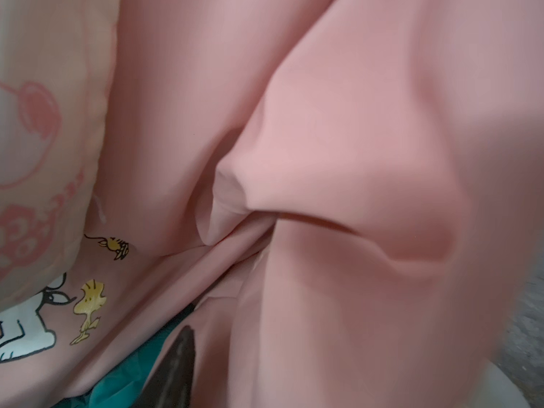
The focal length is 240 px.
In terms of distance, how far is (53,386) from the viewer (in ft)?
0.42

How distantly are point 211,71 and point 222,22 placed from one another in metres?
0.01

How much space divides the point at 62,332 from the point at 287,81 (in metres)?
0.17

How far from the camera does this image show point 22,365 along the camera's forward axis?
118 millimetres

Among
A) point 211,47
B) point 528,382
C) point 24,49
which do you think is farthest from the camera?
point 528,382

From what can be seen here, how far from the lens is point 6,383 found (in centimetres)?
11.6

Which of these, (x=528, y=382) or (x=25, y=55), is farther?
(x=528, y=382)

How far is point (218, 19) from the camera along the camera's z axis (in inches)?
2.88

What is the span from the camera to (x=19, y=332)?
0.374 feet

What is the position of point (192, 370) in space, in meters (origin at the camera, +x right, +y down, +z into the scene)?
(-0.026, 0.050, 0.075)

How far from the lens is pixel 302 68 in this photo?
0.244ft

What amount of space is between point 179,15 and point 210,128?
0.03 m

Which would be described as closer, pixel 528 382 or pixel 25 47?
pixel 25 47

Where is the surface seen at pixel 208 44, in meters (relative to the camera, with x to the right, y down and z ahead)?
(-0.021, -0.048, 0.076)

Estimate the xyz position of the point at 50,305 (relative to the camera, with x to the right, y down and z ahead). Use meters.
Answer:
(-0.120, 0.051, 0.118)

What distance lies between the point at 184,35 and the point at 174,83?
15mm

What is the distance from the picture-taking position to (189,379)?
0.239 feet

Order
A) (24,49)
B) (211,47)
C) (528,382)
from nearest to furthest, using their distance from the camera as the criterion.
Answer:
(24,49) → (211,47) → (528,382)

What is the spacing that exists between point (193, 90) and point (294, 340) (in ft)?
0.28

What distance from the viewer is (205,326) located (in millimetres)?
110

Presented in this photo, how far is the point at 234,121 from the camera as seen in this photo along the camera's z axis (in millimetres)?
90

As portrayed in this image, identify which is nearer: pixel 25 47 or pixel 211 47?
pixel 25 47

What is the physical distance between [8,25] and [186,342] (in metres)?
0.09
